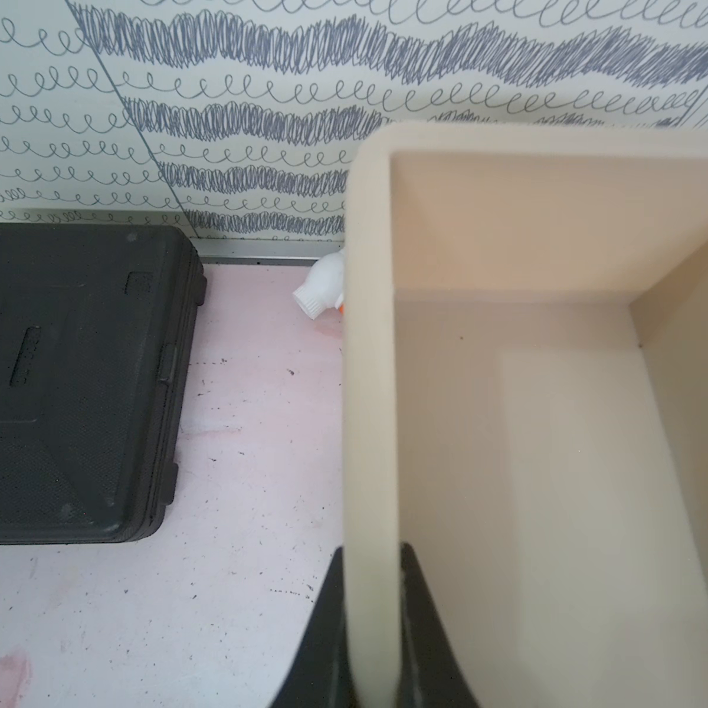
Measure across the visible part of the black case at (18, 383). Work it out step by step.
Actual span ~ 23.2 cm
Edges: (17, 543), (21, 224)
Span in the image = sqrt((21 - 17)**2 + (543 - 224)**2) = 319 px
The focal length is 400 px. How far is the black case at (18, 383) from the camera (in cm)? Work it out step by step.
Depth = focal length * actual span / span in the image = 400 * 23.2 / 319 = 29.1 cm
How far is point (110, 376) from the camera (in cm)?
28.5
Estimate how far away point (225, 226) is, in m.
0.407
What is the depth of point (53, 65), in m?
0.265
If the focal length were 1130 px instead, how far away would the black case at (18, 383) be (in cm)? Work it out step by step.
Depth = focal length * actual span / span in the image = 1130 * 23.2 / 319 = 82.2 cm
